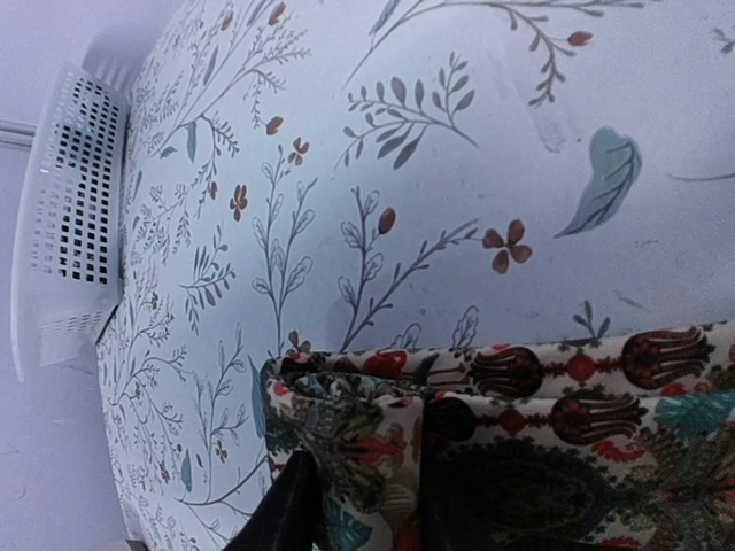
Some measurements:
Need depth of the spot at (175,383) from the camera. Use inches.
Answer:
8.5 inches
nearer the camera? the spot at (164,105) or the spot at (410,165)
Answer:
The spot at (410,165)
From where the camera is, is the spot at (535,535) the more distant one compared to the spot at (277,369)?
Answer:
No
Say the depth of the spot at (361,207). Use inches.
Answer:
4.8 inches
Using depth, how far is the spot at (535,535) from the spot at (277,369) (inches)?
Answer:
3.1 inches
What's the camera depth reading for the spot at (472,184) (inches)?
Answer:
3.8 inches
